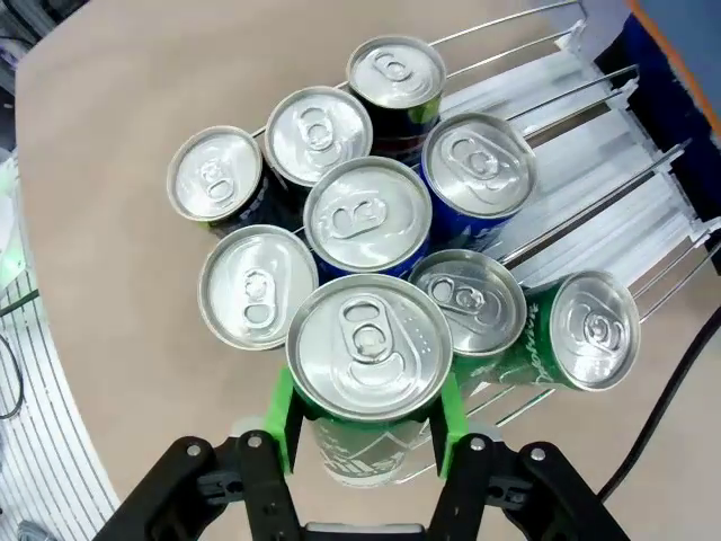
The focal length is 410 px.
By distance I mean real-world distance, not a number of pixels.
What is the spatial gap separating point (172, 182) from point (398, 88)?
0.127 metres

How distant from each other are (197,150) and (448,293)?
14.6 cm

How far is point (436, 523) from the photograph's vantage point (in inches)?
3.00

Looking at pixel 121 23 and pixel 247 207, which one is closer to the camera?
pixel 247 207

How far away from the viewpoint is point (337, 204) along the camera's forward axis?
16.5 cm

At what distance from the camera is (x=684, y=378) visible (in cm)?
27.0

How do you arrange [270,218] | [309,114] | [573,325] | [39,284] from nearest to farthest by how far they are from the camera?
[573,325], [309,114], [270,218], [39,284]

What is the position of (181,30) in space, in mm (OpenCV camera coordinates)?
(-197, -278, 359)

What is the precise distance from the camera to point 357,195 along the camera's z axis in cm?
16.5

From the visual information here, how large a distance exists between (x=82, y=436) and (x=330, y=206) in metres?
0.507

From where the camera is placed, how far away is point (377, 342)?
4.51 inches

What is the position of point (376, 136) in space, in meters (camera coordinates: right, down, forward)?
(0.010, -0.079, 0.213)

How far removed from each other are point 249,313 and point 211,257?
0.100 ft

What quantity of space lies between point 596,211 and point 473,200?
201mm

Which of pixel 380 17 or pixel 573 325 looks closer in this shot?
pixel 573 325

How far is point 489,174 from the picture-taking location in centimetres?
16.5

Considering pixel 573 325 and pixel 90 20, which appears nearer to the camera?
pixel 573 325

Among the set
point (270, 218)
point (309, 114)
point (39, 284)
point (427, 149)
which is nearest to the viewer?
point (427, 149)

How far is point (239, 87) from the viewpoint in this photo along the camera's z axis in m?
0.339

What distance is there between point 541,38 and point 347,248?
0.345m

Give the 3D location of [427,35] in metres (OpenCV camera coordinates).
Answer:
(0.066, -0.236, 0.336)

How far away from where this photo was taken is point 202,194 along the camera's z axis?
190 millimetres

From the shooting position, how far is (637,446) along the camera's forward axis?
0.266 m
